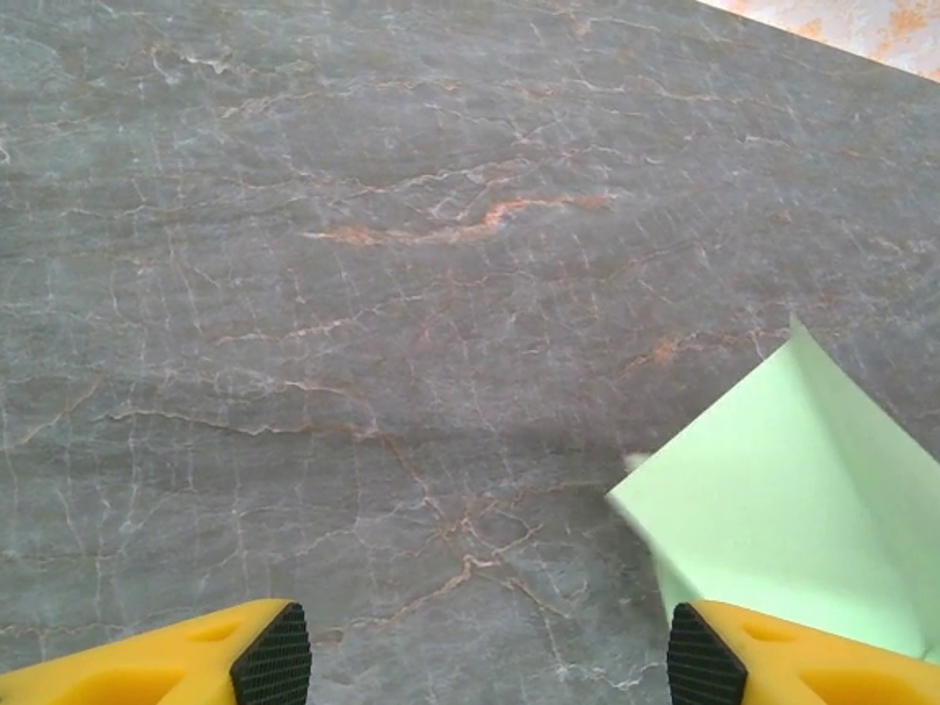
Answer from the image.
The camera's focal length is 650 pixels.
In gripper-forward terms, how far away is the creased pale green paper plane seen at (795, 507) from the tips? 93 mm ahead.
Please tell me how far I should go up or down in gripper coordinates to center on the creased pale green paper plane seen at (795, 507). The gripper should go 45 mm down.
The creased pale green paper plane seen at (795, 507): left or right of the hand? My answer: right.
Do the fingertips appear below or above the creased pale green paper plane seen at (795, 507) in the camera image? In the camera image, the fingertips are below the creased pale green paper plane seen at (795, 507).
